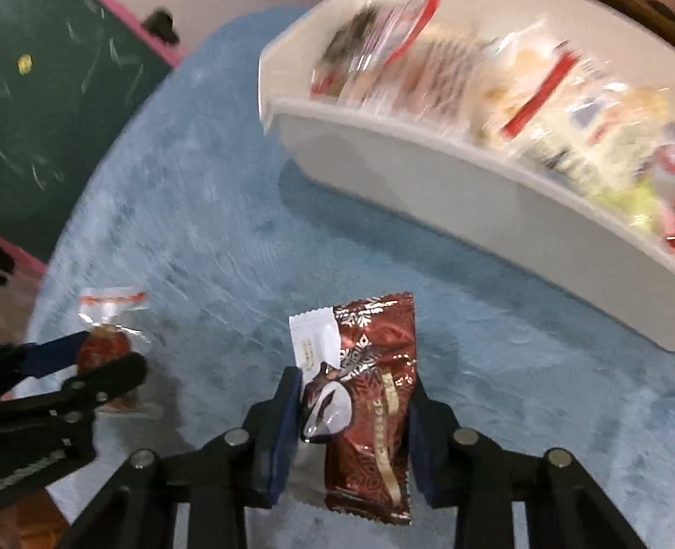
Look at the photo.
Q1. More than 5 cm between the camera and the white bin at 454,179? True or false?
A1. true

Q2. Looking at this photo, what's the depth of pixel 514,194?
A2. 10.1 cm

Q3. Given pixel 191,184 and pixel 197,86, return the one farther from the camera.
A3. pixel 197,86

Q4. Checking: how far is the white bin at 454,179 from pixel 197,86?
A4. 31.6 cm

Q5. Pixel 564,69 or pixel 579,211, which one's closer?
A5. pixel 579,211

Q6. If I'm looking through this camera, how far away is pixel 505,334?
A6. 15.5 cm

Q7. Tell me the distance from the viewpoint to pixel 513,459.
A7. 6.4 cm

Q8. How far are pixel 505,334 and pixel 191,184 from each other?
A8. 24.9 cm

